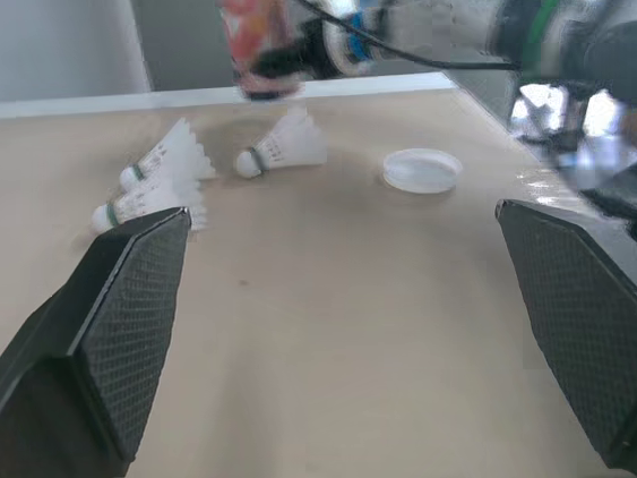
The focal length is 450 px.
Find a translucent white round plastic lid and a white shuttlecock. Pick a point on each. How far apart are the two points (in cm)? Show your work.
Translucent white round plastic lid: pixel (414, 171), depth: about 39.0 cm
White shuttlecock: pixel (294, 143), depth: about 40.5 cm
Offset in the image plane: about 10.8 cm
Depth offset = 40.5 - 39.0 = 1.5 cm
Total distance = sqrt(offset in the image plane^2 + depth offset^2) = sqrt(10.8^2 + 1.5^2) = 10.9 cm
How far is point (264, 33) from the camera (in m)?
0.431
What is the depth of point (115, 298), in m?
0.065
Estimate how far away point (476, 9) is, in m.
0.334
